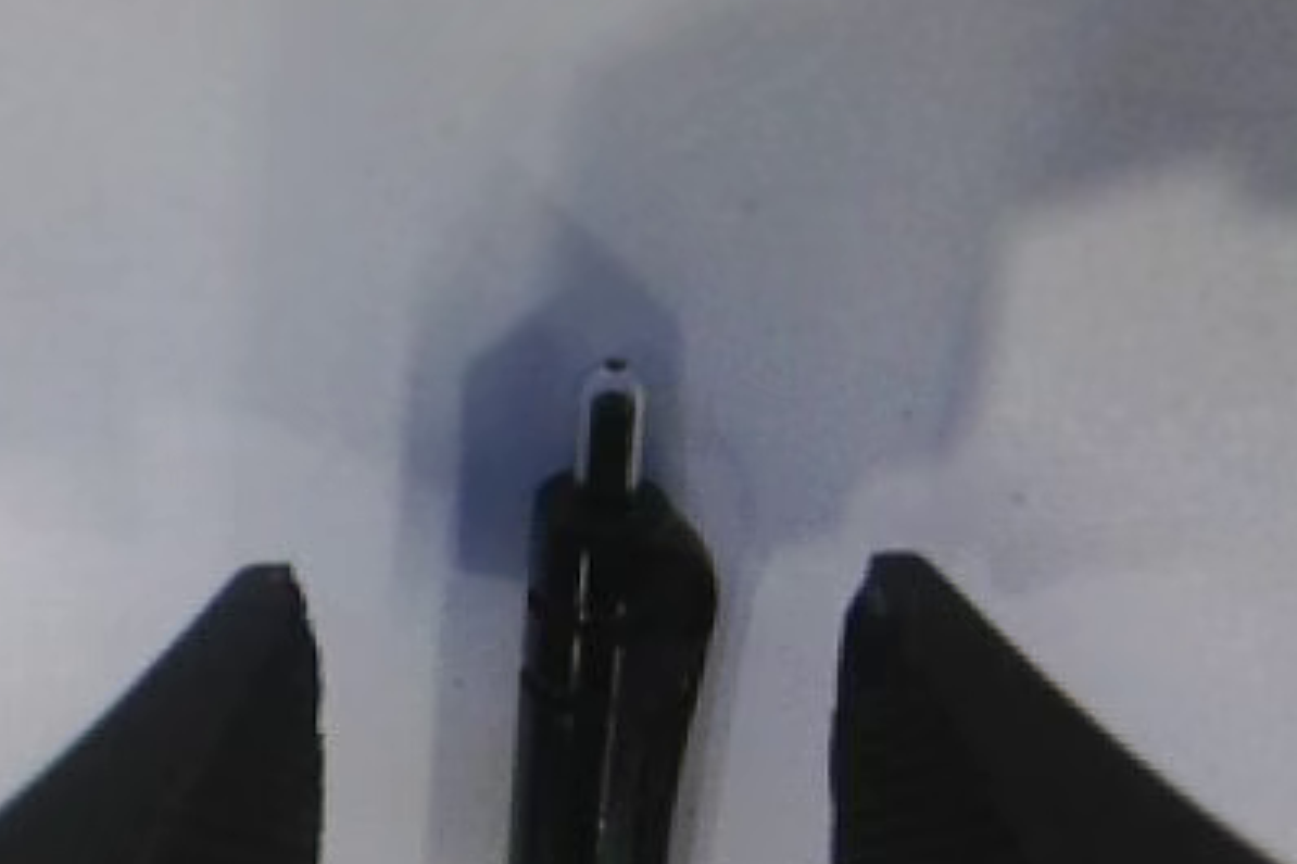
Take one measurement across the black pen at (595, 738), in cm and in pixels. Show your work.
Actual span: about 1.5 cm
Opposite edges: (514, 732), (687, 745)
Apparent span = sqrt((687 - 514)^2 + (745 - 732)^2) = 173 px
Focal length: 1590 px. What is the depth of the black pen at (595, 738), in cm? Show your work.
Distance from the camera = focal length * actual span / apparent span = 1590 * 1.5 / 173 = 13.8 cm
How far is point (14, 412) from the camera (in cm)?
13.6
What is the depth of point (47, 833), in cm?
8.1
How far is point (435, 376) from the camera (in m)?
0.13
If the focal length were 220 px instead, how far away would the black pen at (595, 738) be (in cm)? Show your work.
Distance from the camera = focal length * actual span / apparent span = 220 * 1.5 / 173 = 1.9 cm
